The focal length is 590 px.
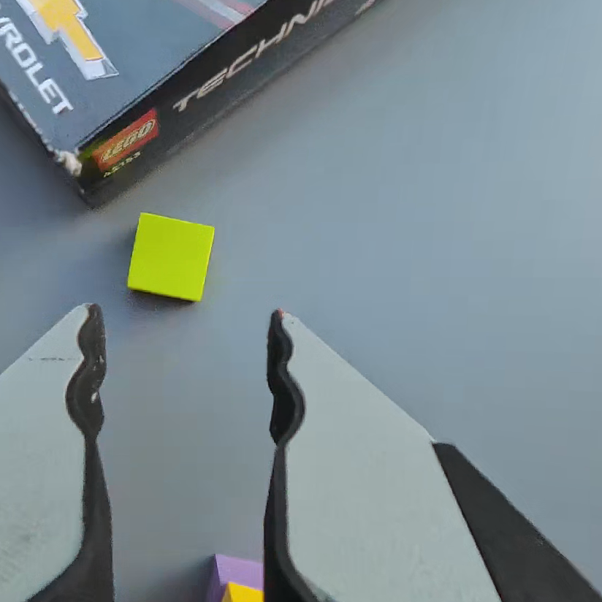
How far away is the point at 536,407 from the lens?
0.252 m

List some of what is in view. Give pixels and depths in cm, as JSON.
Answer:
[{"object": "purple cube", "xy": [229, 576], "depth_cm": 20.8}, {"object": "lime-yellow cube", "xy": [171, 256], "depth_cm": 19.6}]

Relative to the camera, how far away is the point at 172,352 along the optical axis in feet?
0.722

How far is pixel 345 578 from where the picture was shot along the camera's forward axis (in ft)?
0.230

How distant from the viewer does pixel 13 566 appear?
0.063m

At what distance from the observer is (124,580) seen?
213 mm

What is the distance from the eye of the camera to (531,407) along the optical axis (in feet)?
0.825

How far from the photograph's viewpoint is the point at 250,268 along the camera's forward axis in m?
0.227
